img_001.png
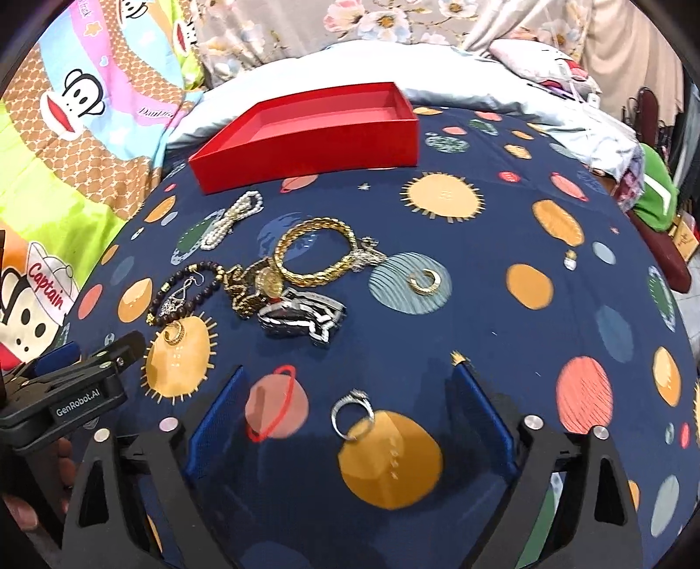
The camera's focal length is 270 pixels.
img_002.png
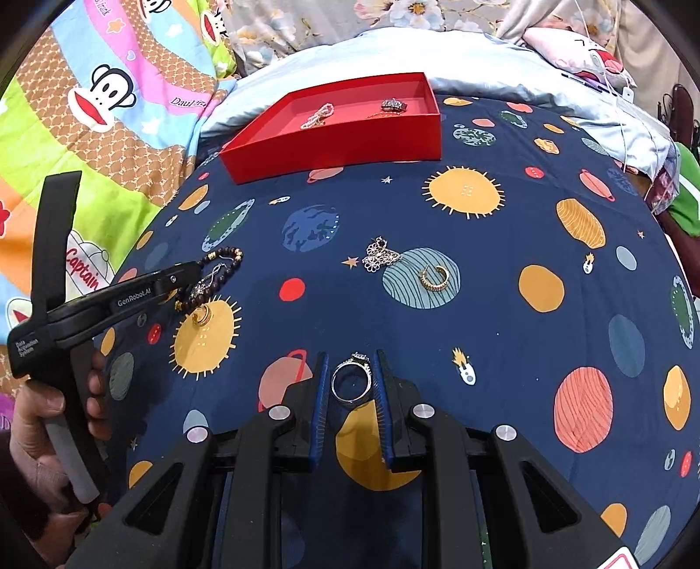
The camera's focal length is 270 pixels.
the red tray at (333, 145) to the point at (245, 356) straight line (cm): 20.7
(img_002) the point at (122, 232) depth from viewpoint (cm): 33.2
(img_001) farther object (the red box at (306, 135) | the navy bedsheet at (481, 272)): red box
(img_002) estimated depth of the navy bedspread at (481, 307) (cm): 14.7
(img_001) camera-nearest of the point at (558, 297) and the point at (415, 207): point at (558, 297)
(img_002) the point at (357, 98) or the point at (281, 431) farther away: point at (357, 98)
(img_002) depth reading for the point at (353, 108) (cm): 36.7
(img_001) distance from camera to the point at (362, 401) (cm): 12.5
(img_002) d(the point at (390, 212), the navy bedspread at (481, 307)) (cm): 10.4
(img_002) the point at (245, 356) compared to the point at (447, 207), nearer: point at (245, 356)
